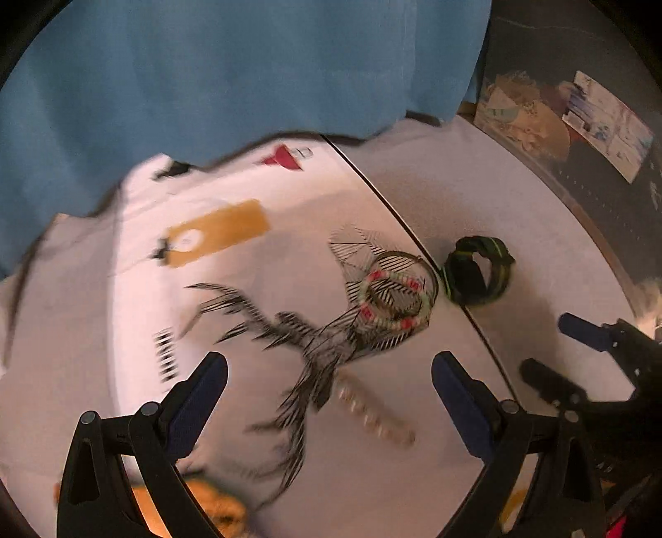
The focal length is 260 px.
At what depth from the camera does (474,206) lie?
0.273m

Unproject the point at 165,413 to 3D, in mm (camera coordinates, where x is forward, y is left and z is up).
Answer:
(63, 54, -44)

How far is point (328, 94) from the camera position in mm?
251

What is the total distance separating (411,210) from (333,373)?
189mm

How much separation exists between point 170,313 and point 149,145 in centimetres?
26.7

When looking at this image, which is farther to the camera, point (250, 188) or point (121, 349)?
point (250, 188)

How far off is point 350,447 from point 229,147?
33.7 cm

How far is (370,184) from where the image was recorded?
28.3 cm

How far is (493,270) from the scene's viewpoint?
0.521ft

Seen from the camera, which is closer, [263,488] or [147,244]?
[263,488]

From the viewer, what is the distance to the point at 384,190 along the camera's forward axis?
0.277 m

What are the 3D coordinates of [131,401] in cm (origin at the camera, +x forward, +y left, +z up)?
(14.9, 16.7, -10.2)

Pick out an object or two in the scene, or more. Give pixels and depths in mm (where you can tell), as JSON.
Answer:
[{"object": "white printed cloth", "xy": [257, 265], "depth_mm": 220}, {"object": "pale bead strand", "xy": [375, 416]}, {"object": "green-striped band", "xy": [476, 271]}]

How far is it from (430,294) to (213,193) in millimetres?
265

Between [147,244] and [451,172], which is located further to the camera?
[451,172]

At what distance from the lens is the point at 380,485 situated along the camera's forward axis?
0.428ft

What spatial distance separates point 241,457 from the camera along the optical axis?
138 mm

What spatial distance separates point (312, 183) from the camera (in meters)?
0.281
